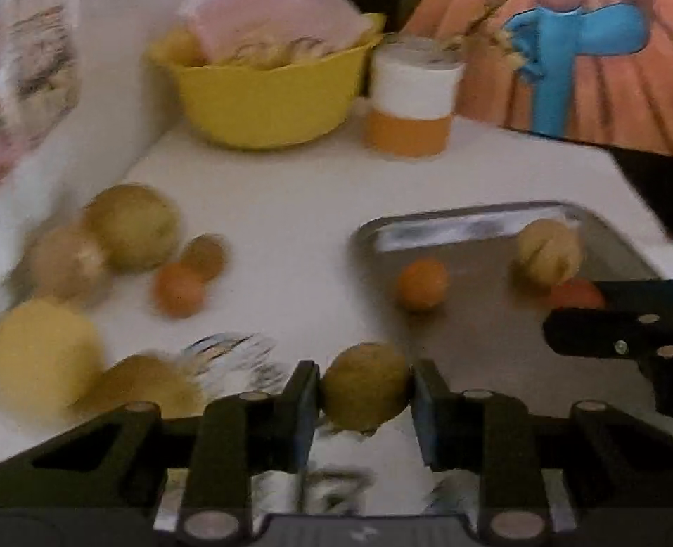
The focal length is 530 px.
extra depth of point (223,48) over point (12,165) ... 13.5 centimeters
extra depth of point (603,22) over the brown fruit at (364,386) ... 54.4 centimeters
extra depth of point (299,127) over point (487,340) ... 14.8 centimeters
point (240,129) range from camera ... 42.8 centimeters
camera-to-point (379,163) distance ... 46.3 centimeters
